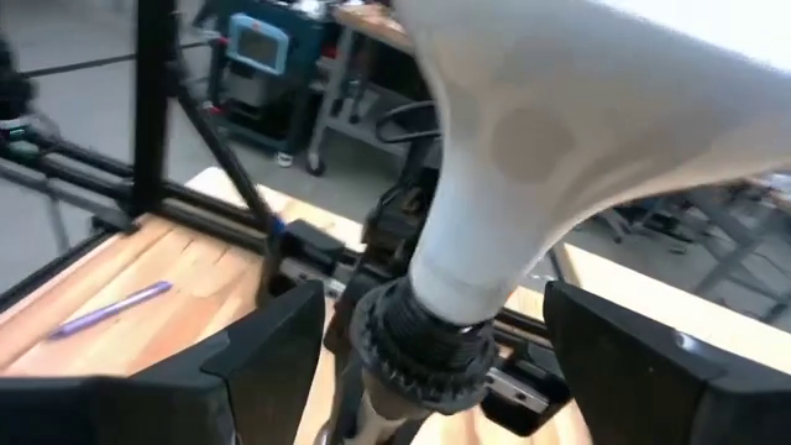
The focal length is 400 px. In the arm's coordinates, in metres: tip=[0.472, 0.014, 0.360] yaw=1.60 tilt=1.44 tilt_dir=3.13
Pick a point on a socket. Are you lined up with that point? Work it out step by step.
Socket: at (413, 352)
Where the gripper would land, going straight down: (436, 292)
Offset right in the image ≈ 0.006 m, ignoring height (the point only appears left of the landing spot because of the viewpoint)
Offset up in the image ≈ 0.008 m, ignoring height (the point only appears below the landing spot because of the viewpoint)
Image right, in the arm's axes = (cos(yaw), sin(yaw)) = (cos(1.60), sin(1.60)) = (-0.029, 1.000)
Image up, in the arm's axes = (-sin(yaw), cos(yaw)) = (-1.000, -0.029)
Move = offset right × image right + offset up × image up = 0.006 × (-0.029, 1.000) + 0.008 × (-1.000, -0.029) = (-0.008, 0.006) m
New position = tip + move = (0.472, 0.014) + (-0.008, 0.006) = (0.464, 0.020) m
Length of the move = √((-0.008)² + 0.006²) = 0.010 m
Lined up (within 0.02 m)? 0.010 < 0.02, so yes
